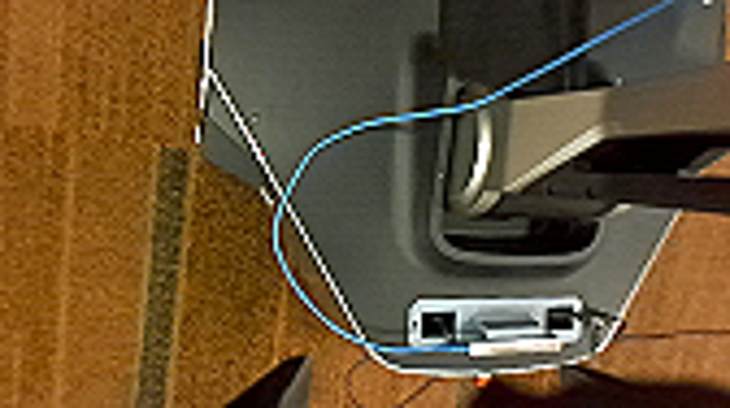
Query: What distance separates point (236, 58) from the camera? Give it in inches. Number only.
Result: 14.2
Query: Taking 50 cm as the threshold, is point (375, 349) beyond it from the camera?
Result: no
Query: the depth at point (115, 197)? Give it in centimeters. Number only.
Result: 63.0
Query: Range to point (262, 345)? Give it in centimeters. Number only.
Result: 71.2
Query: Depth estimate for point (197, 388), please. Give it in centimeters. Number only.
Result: 69.9
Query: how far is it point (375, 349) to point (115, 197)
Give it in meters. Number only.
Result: 0.495
